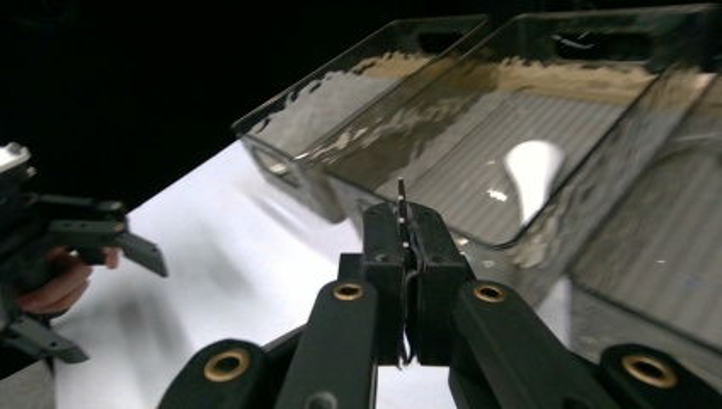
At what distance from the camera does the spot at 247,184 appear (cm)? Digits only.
45.3
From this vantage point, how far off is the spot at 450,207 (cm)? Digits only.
30.5
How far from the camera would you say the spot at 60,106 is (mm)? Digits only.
537
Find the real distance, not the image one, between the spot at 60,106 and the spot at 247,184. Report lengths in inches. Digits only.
13.2
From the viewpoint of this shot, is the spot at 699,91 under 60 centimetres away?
yes
